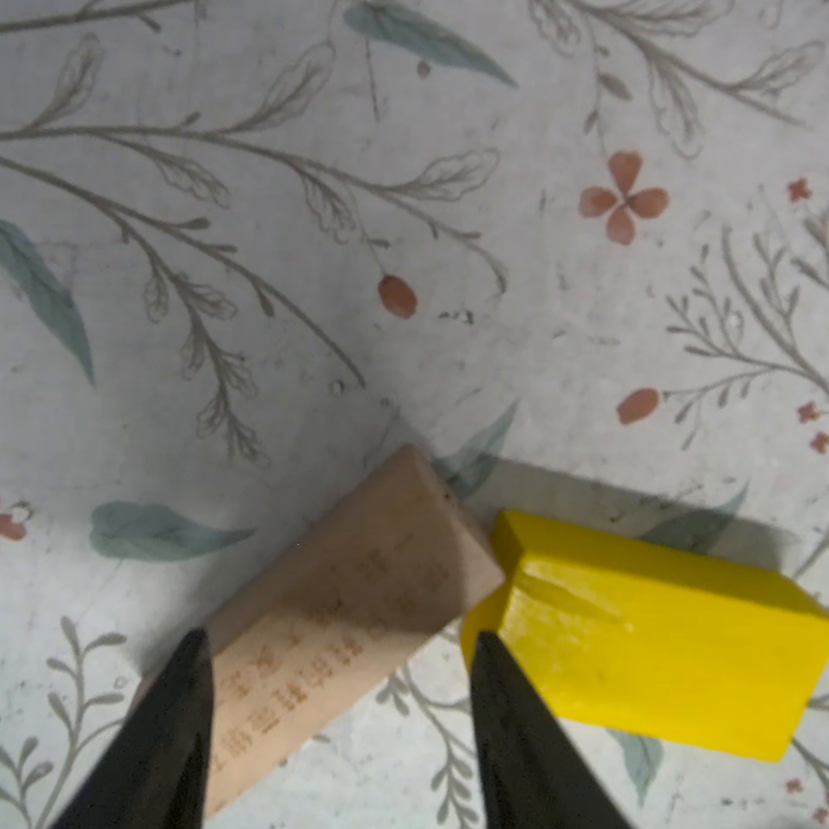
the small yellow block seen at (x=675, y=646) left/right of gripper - right
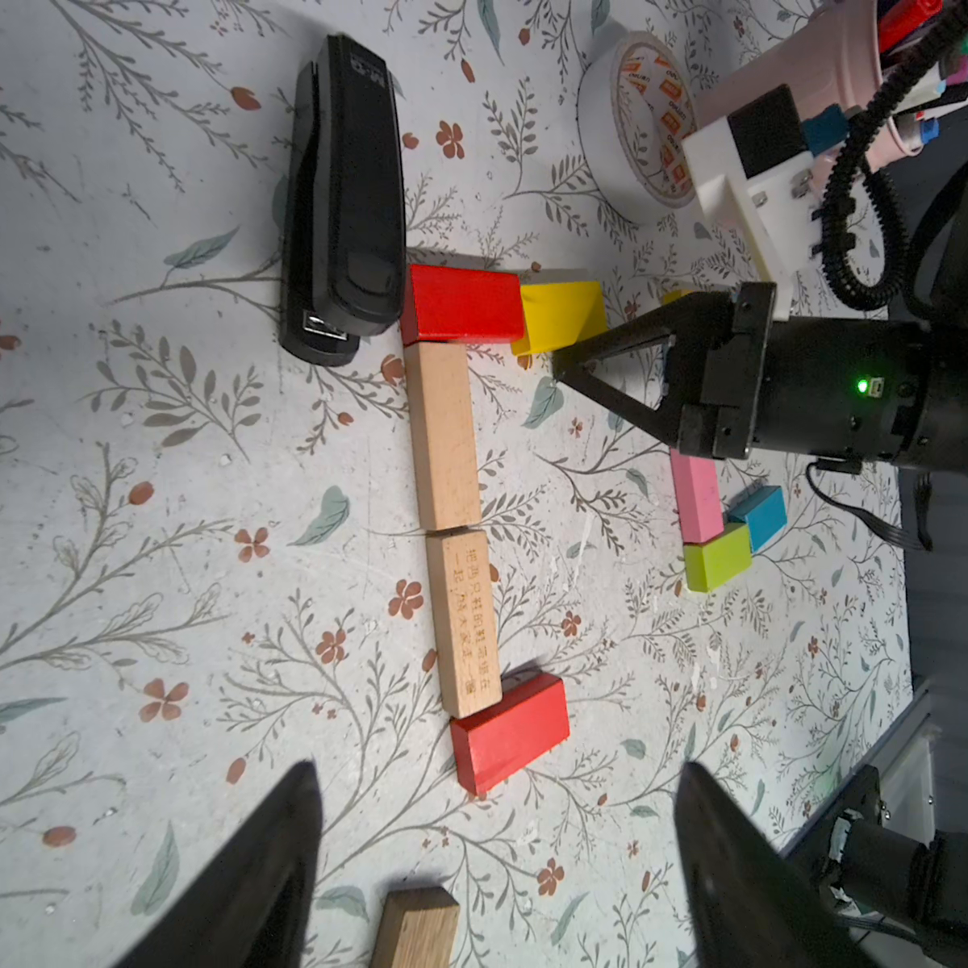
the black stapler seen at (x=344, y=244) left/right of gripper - left
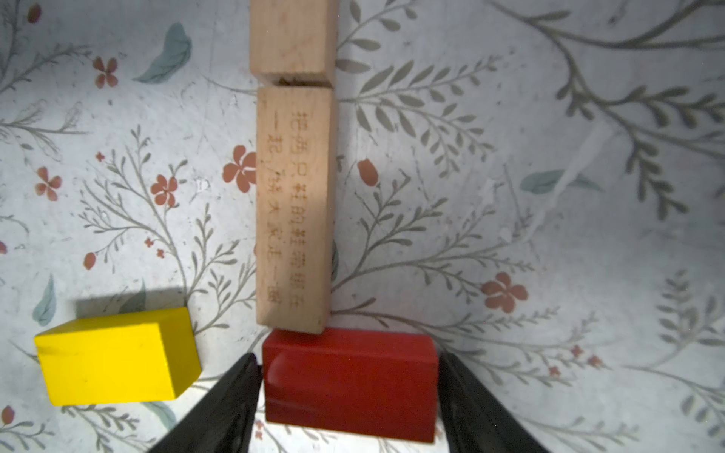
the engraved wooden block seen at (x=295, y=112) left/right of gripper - left
